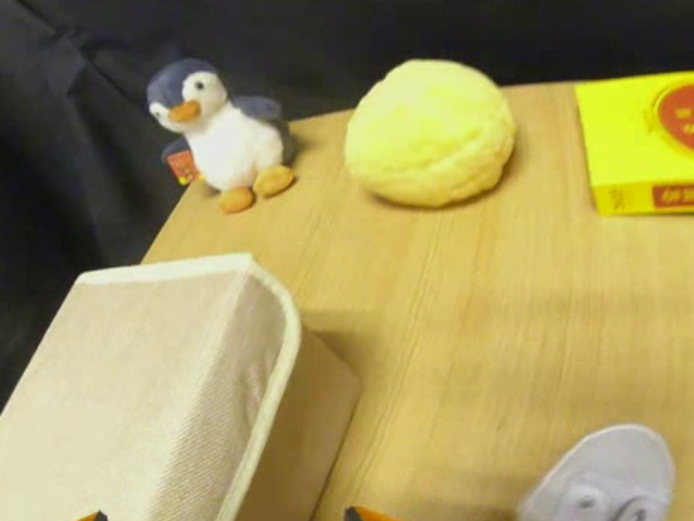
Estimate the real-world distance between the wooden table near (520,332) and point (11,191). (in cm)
About 92.9 cm apart.

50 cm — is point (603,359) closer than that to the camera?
Yes.

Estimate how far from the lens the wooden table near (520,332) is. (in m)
The camera is 0.358 m from the wooden table near (520,332).

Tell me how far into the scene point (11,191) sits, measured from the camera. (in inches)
Looks like 31.4 in.

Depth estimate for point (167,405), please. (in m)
That's 0.220 m.

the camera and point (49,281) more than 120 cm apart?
No.

